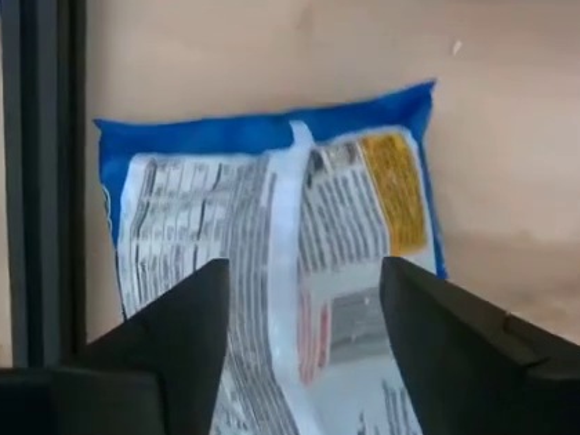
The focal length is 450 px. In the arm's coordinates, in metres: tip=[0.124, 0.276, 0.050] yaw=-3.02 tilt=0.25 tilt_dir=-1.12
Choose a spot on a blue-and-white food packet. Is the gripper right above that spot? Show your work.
Blue-and-white food packet: pixel (282, 238)
Going straight down, the gripper lands at: (311, 260)
Gap right in the picture: about -0.008 m
Gap up in the picture: about 0.006 m
Picture right, in the arm's axes = (cos(yaw), sin(yaw)) = (cos(-3.02), sin(-3.02)) = (-0.993, -0.121)
Picture up, in the arm's axes = (-sin(yaw), cos(yaw)) = (0.121, -0.993)
Move = gap right * picture right + gap up * picture up = -0.008 * (-0.993, -0.121) + 0.006 * (0.121, -0.993) = (0.009, -0.005) m
Goal = tip + move = (0.124, 0.276) + (0.009, -0.005) = (0.133, 0.271) m
Distance to move = sqrt(0.009^2 + (-0.005)^2) = 0.010 m
Lined up (within 0.02 m)? 0.010 < 0.02, so yes
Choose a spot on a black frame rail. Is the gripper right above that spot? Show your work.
Black frame rail: pixel (40, 155)
Going straight down, the gripper lands at: (311, 260)
Gap right in the picture: about -0.094 m
Gap up in the picture: about 0.030 m
Picture right, in the arm's axes = (cos(yaw), sin(yaw)) = (cos(-3.02), sin(-3.02)) = (-0.993, -0.121)
Picture up, in the arm's axes = (-sin(yaw), cos(yaw)) = (0.121, -0.993)
Move = gap right * picture right + gap up * picture up = -0.094 * (-0.993, -0.121) + 0.030 * (0.121, -0.993) = (0.097, -0.018) m
Goal = tip + move = (0.124, 0.276) + (0.097, -0.018) = (0.221, 0.258) m
Distance to move = sqrt(0.097^2 + (-0.018)^2) = 0.099 m
Lined up (within 0.02 m)? 0.099 >= 0.02, so no
